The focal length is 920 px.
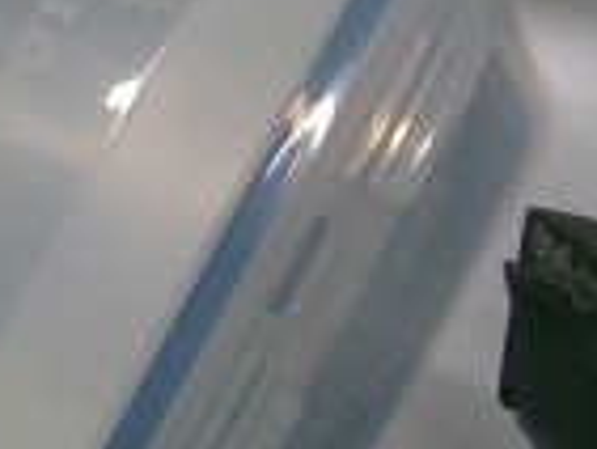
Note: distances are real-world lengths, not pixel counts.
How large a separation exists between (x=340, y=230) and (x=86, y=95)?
4.0 cm

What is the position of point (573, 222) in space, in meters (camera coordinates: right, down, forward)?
(0.026, 0.000, 0.097)

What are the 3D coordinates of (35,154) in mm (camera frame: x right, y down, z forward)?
(-36, -10, 121)

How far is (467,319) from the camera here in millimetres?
164

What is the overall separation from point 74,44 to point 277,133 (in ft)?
0.12

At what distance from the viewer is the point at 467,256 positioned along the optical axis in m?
0.17

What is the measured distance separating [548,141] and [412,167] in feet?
0.20

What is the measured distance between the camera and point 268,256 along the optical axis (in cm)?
10.5

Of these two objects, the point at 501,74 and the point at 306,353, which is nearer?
the point at 306,353

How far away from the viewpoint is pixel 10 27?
0.13m

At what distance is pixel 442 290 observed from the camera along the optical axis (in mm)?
167

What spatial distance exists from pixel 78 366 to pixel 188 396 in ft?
0.05

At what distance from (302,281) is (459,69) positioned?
33mm

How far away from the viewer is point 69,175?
118 mm

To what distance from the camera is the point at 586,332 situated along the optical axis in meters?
0.09

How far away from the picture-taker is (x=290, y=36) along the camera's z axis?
0.11m

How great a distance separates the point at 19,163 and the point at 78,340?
0.095 ft

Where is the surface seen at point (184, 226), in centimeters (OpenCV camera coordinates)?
(-1.4, 0.0, 10.8)

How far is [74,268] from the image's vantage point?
112 mm
